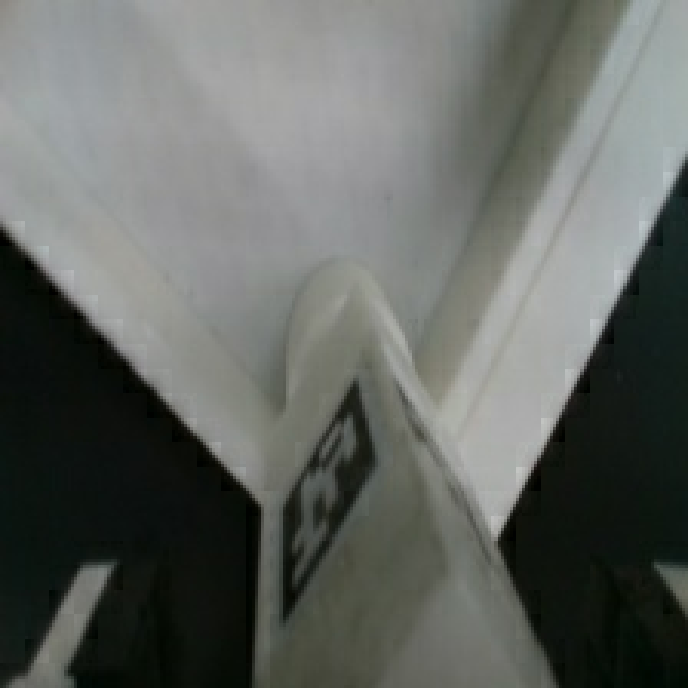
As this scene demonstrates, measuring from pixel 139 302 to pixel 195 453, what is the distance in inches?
1.52

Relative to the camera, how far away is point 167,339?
11.7cm

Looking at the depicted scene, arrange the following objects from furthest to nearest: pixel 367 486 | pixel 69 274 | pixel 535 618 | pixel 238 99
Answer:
pixel 535 618
pixel 238 99
pixel 69 274
pixel 367 486

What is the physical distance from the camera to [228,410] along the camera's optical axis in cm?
12.3

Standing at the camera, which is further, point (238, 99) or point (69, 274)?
point (238, 99)

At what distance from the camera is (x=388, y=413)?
74 mm

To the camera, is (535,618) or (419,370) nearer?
(419,370)

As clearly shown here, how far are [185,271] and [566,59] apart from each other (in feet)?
0.363

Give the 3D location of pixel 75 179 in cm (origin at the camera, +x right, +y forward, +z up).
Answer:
(-7.2, 12.8, 2.4)

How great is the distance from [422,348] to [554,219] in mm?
43

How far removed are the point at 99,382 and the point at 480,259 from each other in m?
0.110

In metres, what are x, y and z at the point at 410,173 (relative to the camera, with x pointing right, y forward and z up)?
(0.018, 0.142, 0.027)

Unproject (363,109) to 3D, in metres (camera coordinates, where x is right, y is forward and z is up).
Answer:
(0.004, 0.137, 0.036)

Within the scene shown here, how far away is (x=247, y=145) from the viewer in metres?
0.134

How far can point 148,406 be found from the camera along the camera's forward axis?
143mm

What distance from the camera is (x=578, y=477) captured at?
0.553ft

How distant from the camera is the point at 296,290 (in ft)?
0.468

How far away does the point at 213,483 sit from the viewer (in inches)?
5.89

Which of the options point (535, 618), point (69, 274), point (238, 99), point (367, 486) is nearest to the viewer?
point (367, 486)

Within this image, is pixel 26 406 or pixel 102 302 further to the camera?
pixel 26 406

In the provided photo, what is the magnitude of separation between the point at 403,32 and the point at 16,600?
0.488 ft

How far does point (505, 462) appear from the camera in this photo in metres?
0.129

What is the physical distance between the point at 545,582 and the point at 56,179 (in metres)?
0.168
